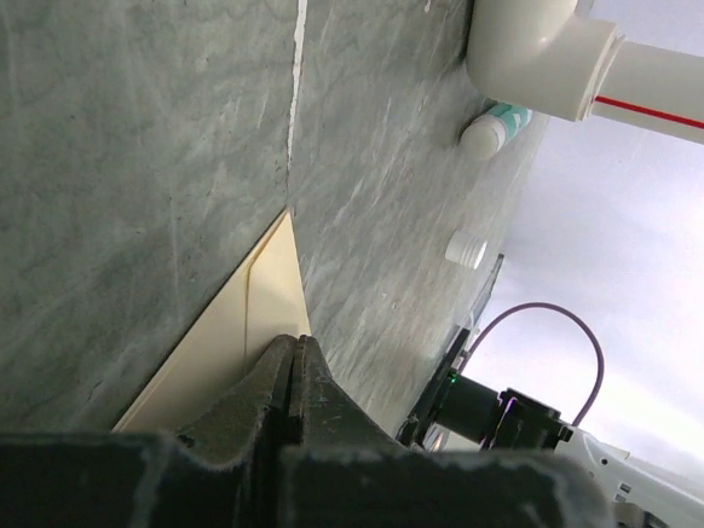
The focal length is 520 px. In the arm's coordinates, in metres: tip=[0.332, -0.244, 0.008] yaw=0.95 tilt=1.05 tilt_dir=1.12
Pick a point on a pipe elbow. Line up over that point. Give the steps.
Pipe elbow: at (540, 50)
Where the gripper would land: (282, 338)
Error right in the image ~ 0.114 m
Error up in the image ~ 0.055 m
Image right, in the arm's axes = (cos(yaw), sin(yaw)) = (cos(0.95), sin(0.95)) = (0.582, 0.813)
Image up, in the arm's axes = (-sin(yaw), cos(yaw)) = (-0.813, 0.582)
Move = error right * image right + error up * image up = 0.114 * (0.582, 0.813) + 0.055 * (-0.813, 0.582) = (0.022, 0.125) m
Goal = tip + move = (0.332, -0.244) + (0.022, 0.125) = (0.354, -0.119) m
Distance to move = sqrt(0.022**2 + 0.125**2) = 0.127 m
Lined up to begin with (within 0.02 m)? 0.127 >= 0.02, so no
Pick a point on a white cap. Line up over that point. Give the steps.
White cap: at (482, 139)
Where the gripper would land: (282, 338)
Error right in the image ~ 0.147 m
Error up in the image ~ 0.003 m
Image right, in the arm's axes = (cos(yaw), sin(yaw)) = (cos(0.95), sin(0.95)) = (0.582, 0.813)
Image up, in the arm's axes = (-sin(yaw), cos(yaw)) = (-0.813, 0.582)
Move = error right * image right + error up * image up = 0.147 * (0.582, 0.813) + 0.003 * (-0.813, 0.582) = (0.083, 0.121) m
Goal = tip + move = (0.332, -0.244) + (0.083, 0.121) = (0.415, -0.123) m
Distance to move = sqrt(0.083**2 + 0.121**2) = 0.147 m
Lined up to begin with (within 0.02 m)? 0.147 >= 0.02, so no
